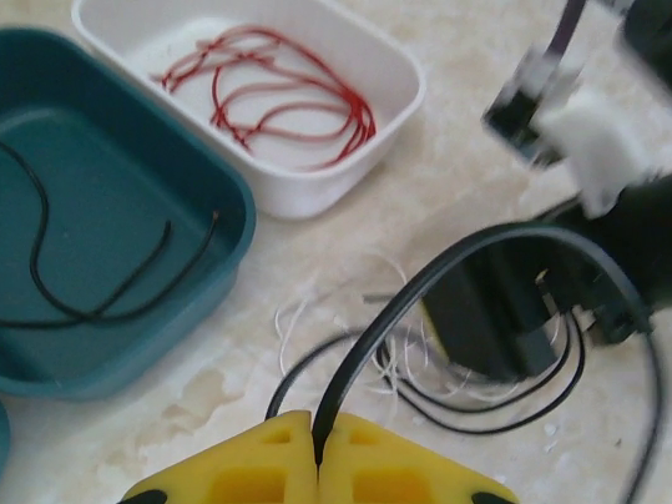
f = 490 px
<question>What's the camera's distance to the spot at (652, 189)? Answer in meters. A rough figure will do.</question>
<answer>0.20 m</answer>
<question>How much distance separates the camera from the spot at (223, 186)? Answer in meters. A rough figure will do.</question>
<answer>0.29 m</answer>
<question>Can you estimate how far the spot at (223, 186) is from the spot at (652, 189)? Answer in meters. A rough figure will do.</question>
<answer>0.21 m</answer>
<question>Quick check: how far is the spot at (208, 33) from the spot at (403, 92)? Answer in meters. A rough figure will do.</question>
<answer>0.19 m</answer>
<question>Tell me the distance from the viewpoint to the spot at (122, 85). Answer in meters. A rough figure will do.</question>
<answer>0.30 m</answer>
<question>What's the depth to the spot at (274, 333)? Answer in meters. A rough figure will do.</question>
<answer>0.30 m</answer>
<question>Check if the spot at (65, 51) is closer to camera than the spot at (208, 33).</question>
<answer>yes</answer>
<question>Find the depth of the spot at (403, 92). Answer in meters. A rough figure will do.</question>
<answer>0.37 m</answer>
